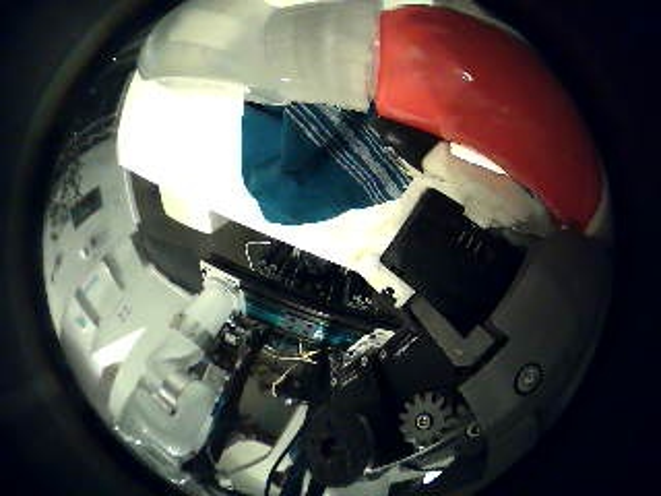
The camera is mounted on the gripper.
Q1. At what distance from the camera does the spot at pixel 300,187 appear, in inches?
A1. 9 in

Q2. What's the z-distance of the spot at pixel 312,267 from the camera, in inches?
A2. 30 in

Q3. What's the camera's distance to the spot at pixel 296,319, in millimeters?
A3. 377 mm

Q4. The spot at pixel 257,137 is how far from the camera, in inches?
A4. 7 in

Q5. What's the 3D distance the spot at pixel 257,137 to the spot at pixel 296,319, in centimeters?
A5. 39 cm

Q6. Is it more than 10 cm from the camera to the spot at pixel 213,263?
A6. yes

